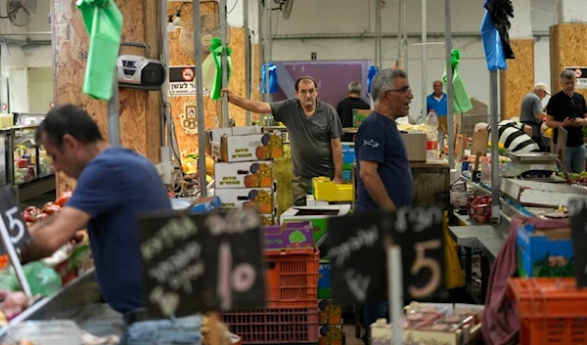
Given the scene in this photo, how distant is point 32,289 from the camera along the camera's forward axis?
3633 mm

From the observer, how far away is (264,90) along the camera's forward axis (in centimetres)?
1453

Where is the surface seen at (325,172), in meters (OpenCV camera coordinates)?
(0.31, 0.00, 8.25)

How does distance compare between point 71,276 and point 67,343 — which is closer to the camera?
point 67,343

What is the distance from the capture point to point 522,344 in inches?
138

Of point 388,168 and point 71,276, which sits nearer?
point 71,276

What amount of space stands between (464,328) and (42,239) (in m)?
1.98

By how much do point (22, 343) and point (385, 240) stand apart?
1.37 meters

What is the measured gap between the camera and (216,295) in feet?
8.94

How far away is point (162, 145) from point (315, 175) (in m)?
1.81

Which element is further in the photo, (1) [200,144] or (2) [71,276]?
(1) [200,144]

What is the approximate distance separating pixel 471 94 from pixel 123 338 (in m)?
22.2

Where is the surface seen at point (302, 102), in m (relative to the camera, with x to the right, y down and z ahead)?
(0.09, -0.67, 8.12)

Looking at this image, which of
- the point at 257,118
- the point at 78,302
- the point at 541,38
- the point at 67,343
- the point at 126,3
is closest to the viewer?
the point at 67,343

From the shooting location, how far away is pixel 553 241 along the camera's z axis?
142 inches

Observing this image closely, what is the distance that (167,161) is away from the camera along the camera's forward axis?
697 centimetres

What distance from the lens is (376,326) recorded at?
4.05 metres

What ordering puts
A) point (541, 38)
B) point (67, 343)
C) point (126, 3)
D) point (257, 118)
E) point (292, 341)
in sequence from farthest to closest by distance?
point (541, 38)
point (257, 118)
point (126, 3)
point (292, 341)
point (67, 343)

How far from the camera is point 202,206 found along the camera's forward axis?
18.4 feet

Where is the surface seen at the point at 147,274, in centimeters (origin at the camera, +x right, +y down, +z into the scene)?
(-46, 32, 270)

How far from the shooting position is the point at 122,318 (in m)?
3.59

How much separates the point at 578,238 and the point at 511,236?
1004mm

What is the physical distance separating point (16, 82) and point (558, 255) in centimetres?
2401
